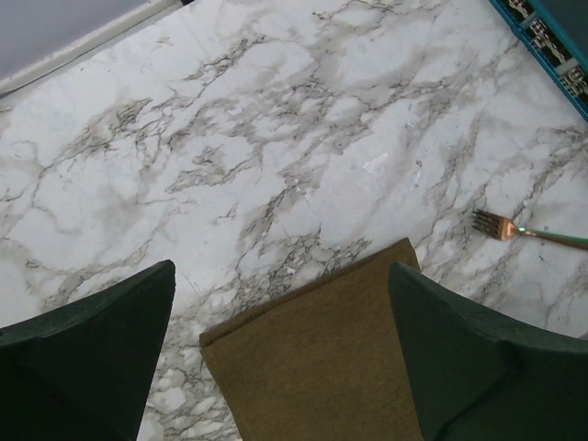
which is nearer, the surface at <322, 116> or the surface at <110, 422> the surface at <110, 422>
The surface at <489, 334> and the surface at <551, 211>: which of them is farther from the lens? the surface at <551, 211>
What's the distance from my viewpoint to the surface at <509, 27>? 428 millimeters
